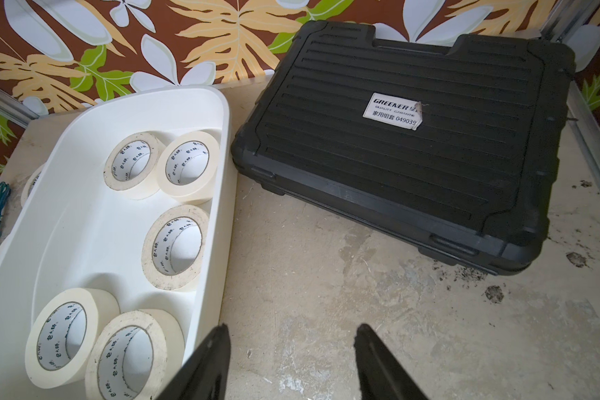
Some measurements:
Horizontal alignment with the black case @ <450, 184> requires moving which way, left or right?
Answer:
Looks like right.
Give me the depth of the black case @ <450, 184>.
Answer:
It's roughly 9.6 inches from the lens.
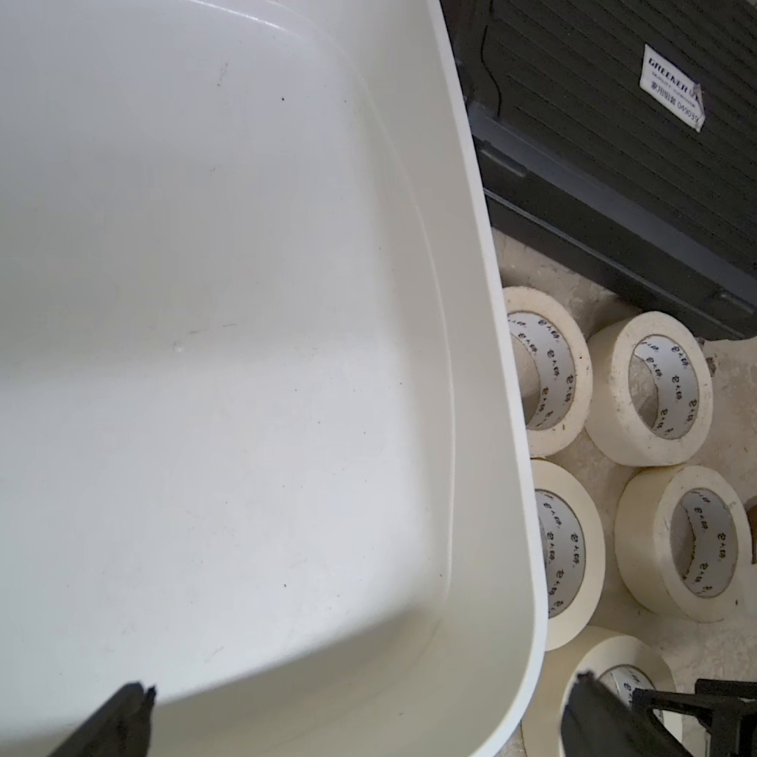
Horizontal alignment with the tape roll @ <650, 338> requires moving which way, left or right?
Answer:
Looks like right.
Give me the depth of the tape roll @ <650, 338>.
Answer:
It's roughly 15.9 inches from the lens.
